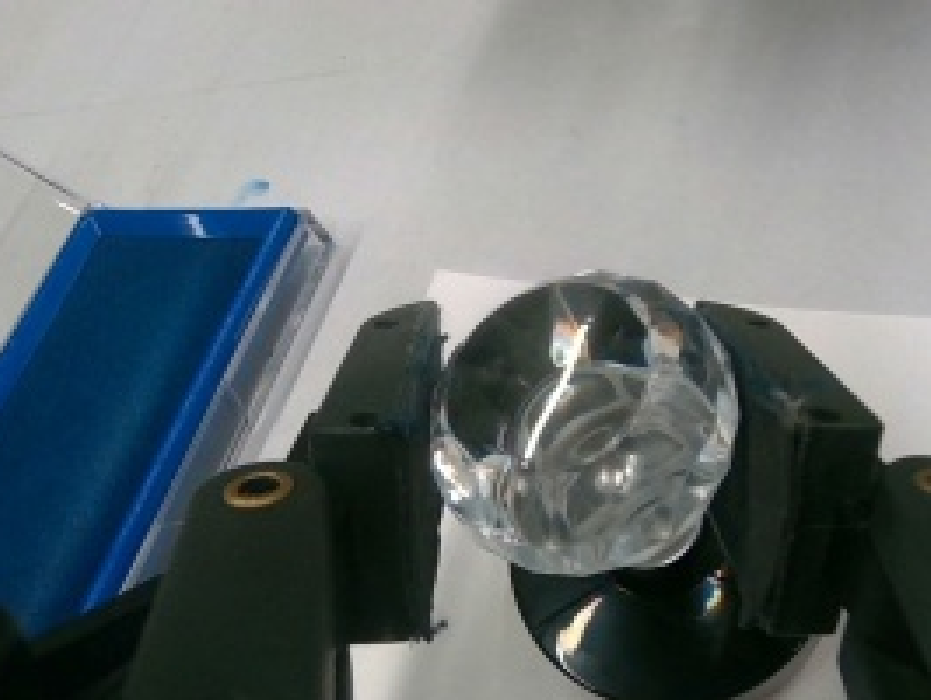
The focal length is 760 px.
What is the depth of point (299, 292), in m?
0.197
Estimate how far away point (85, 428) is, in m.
0.188
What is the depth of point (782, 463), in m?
0.068
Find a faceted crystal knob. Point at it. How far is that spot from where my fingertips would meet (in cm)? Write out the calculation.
Where the fingertips would meet: at (563, 388), depth ≈ 10.8 cm
Faceted crystal knob: at (586, 411), depth ≈ 7.1 cm
Ahead = object depth - fingertip depth = 7.1 - 10.8 = -3.7 cm
Right of the fingertips ≈ 0.1 cm
Down from the fingertips ≈ 0.4 cm
Straight-line distance = sqrt(ahead^2 + right^2 + down^2) = sqrt((-3.7)^2 + 0.1^2 + 0.4^2) = 3.7 cm
